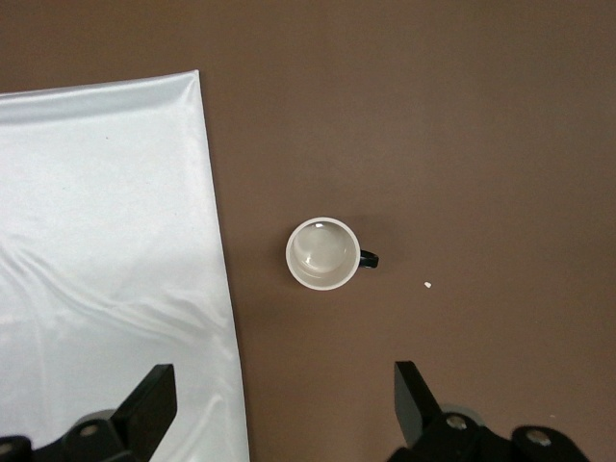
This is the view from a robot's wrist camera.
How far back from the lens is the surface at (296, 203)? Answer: The camera is 56.0 centimeters from the surface at (296, 203).
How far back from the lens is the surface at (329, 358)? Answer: The camera is 58.0 centimeters from the surface at (329, 358).
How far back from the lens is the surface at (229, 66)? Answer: The camera is 54.2 centimeters from the surface at (229, 66).
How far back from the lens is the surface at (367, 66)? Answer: The camera is 54.1 centimeters from the surface at (367, 66).
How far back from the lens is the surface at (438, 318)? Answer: The camera is 57.3 centimeters from the surface at (438, 318).
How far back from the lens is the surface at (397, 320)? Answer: The camera is 57.4 centimeters from the surface at (397, 320).
